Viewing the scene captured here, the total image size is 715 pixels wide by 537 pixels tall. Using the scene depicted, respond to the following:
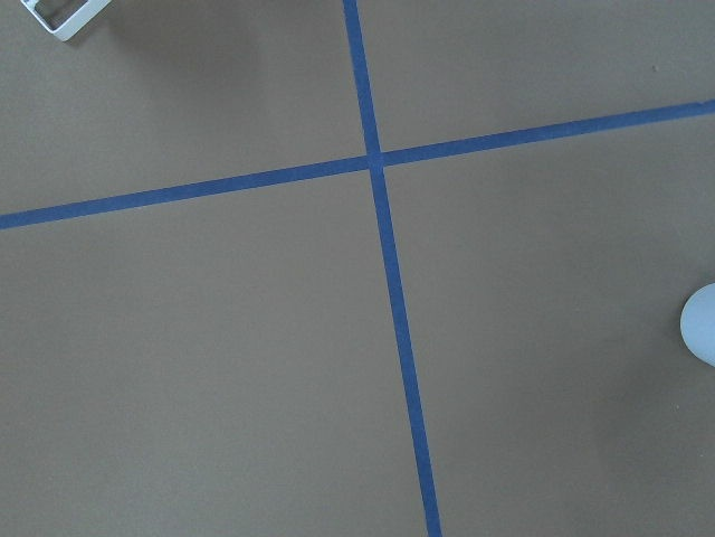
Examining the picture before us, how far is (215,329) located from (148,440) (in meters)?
0.093

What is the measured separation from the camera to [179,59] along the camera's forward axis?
36.7 centimetres

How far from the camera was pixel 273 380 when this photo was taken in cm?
37.1

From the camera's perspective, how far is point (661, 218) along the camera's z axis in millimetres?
367

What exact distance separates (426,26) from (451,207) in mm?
129

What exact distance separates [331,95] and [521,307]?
0.201 metres

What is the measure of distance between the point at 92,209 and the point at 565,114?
0.342 meters

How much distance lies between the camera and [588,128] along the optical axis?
366mm

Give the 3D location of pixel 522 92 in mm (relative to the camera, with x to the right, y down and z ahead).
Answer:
(116, -126, 366)

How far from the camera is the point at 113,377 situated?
0.372 meters

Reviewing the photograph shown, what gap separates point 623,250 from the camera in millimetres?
368

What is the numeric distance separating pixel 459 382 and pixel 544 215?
13.3 cm

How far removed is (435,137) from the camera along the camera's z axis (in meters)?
0.367

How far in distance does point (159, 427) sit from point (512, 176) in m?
0.309

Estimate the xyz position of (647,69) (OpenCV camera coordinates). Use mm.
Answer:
(204, -142, 365)

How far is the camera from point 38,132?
0.369 metres

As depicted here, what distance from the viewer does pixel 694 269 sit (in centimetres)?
36.7

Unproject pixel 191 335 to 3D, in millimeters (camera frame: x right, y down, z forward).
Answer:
(-119, 45, 371)
